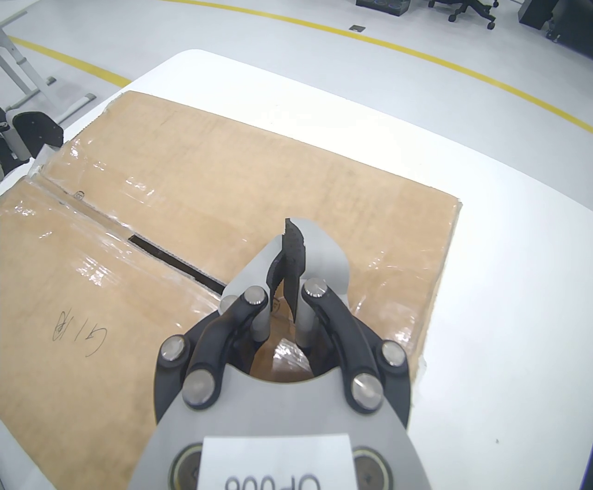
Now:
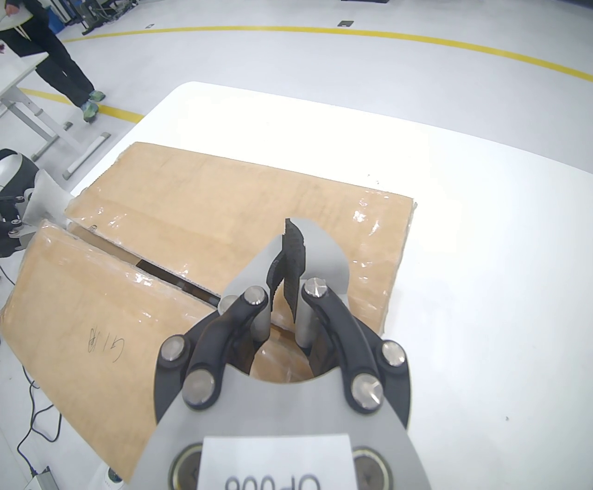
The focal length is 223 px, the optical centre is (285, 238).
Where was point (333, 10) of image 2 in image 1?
[346, 13]
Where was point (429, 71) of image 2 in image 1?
[431, 90]
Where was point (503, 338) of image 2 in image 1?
[495, 359]
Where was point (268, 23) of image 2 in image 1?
[279, 12]
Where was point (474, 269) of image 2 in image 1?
[473, 287]
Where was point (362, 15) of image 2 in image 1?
[374, 24]
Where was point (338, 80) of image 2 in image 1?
[343, 82]
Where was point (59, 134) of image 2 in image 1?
[41, 88]
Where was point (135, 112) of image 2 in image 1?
[125, 77]
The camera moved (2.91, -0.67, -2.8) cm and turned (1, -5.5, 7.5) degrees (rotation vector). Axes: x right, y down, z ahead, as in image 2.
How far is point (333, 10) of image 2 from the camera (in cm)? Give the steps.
In image 1: (346, 13)
Lens distortion: too large to triangulate
Depth: about 192.4 cm
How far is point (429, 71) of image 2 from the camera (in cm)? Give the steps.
In image 1: (431, 90)
Lens distortion: too large to triangulate
Depth: about 134.8 cm
